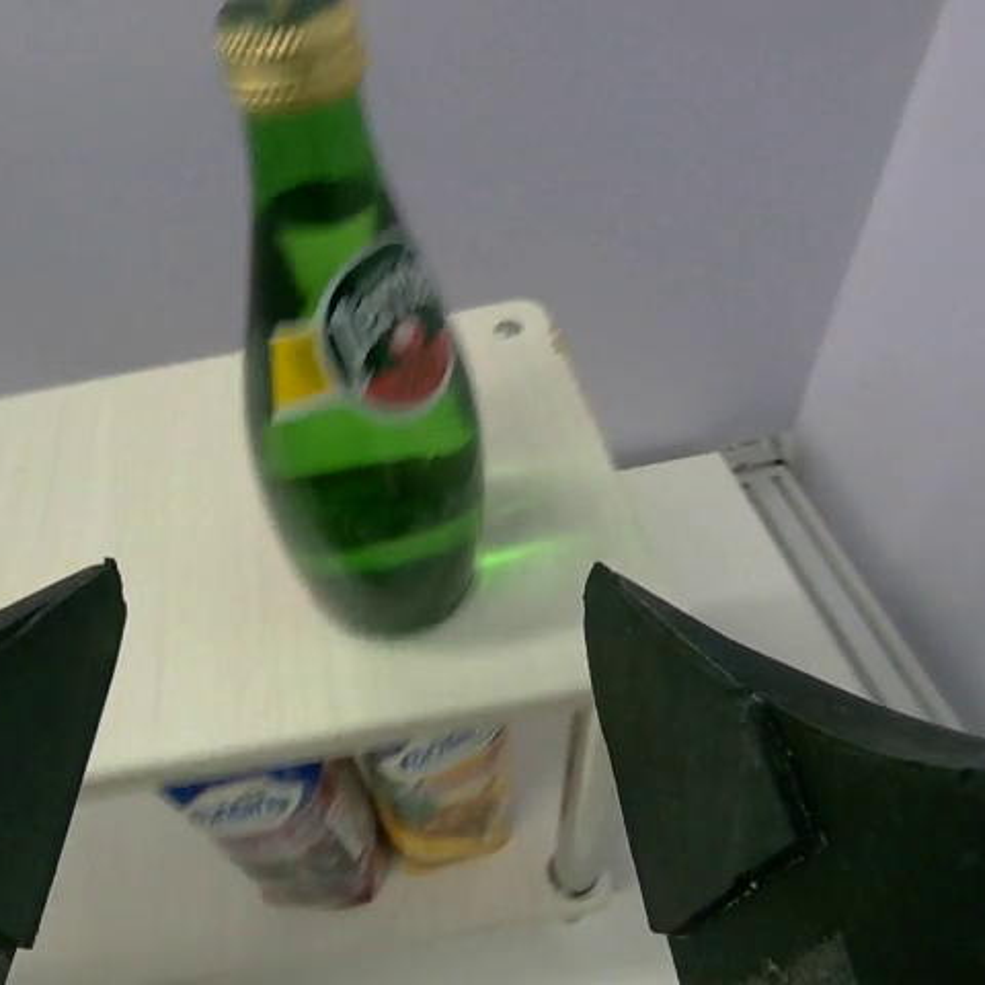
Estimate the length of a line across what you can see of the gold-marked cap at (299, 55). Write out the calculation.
Physical size ≈ 2.7 cm
Opposite edges: (220, 55), (364, 55)
Size in the image = 364 - 220 = 144 px
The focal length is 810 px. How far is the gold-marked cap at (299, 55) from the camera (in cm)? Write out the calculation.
Distance = focal length × physical size / size in the image = 810 × 2.7 / 144 = 15.2 cm
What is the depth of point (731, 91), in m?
0.52
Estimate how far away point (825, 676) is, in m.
0.61
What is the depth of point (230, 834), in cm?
35.1
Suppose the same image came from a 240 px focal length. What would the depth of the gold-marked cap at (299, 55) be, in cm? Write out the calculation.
Distance = focal length × physical size / size in the image = 240 × 2.7 / 144 = 4.5 cm
